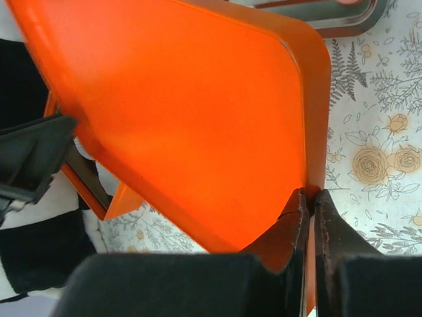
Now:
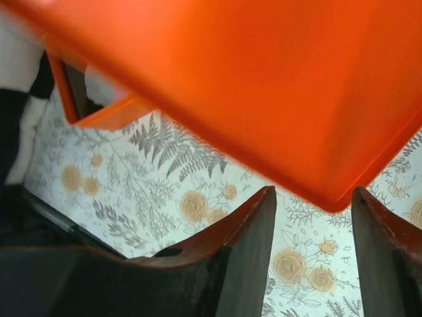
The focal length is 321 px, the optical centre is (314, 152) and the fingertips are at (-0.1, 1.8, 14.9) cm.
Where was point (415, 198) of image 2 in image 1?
[350, 155]
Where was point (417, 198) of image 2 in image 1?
[352, 154]
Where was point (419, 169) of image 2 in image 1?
[340, 130]
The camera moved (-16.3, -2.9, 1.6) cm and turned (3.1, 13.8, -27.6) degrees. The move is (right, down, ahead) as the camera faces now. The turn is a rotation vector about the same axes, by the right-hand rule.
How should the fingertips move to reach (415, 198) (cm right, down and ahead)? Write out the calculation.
Same point in image 1: (350, 155)
Lens distortion: small
Without the rotation = (350, 155) rotated by (-3.1, -13.8, 27.6) degrees = (266, 170)
Shift in x = 266 − 415 = -149 px
Pixels from centre = 266 − 314 = -48 px
Depth = (focal length × move right − pixels from centre × move ahead) / shift = (321 × (-16.3) − (-48) × 1.6) / (-149) = (-5232.3 − (-76.8)) / (-149) = -5155.5 / (-149) = 34.6 cm
Right of the camera = (x − centre x) × depth / focal length = (415 − 314) × 34.6 / 321 = 10.9 cm
Down from the camera = (y − centre y) × depth / focal length = (198 − 152) × 34.6 / 321 = 5.0 cm
From the fingertips = (right, down, depth) − fingertips = (10.9, 5.0, 34.6) − (-0.1, 1.8, 14.9) = (11.0, 3.2, 19.7) cm
Is that point where the fingertips would close? no
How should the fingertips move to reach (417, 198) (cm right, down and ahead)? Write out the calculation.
Same point in image 1: (352, 154)
Lens distortion: small
Without the rotation = (352, 154) rotated by (-3.1, -13.8, 27.6) degrees = (268, 170)
Shift in x = 268 − 417 = -149 px
Pixels from centre = 268 − 314 = -46 px
Depth = (focal length × move right − pixels from centre × move ahead) / shift = (321 × (-16.3) − (-46) × 1.6) / (-149) = (-5232.3 − (-73.6)) / (-149) = -5158.7 / (-149) = 34.6 cm
Right of the camera = (x − centre x) × depth / focal length = (417 − 314) × 34.6 / 321 = 11.1 cm
Down from the camera = (y − centre y) × depth / focal length = (198 − 152) × 34.6 / 321 = 5.0 cm
From the fingertips = (right, down, depth) − fingertips = (11.1, 5.0, 34.6) − (-0.1, 1.8, 14.9) = (11.2, 3.2, 19.7) cm
Is that point where the fingertips would close? no
